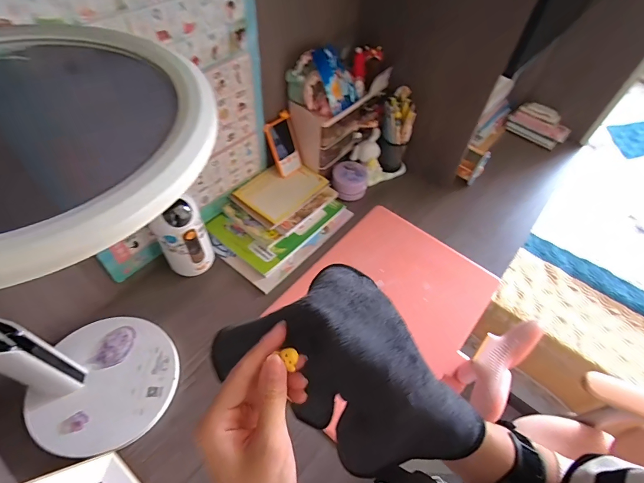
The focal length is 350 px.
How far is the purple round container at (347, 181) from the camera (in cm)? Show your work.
Endpoints: (349, 160), (349, 201)
Actual size ≈ 9.7 cm
Apparent size = 201 - 160 = 41 px
Depth = focal length · actual size / apparent size = 350 · 9.7 / 41 = 82.8 cm
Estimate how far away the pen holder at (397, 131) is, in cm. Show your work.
Endpoints: (405, 85), (386, 173)
Actual size ≈ 20.9 cm
Apparent size = √((405 - 386)² + (173 - 85)²) = 90 px
Depth = focal length · actual size / apparent size = 350 · 20.9 / 90 = 81.3 cm
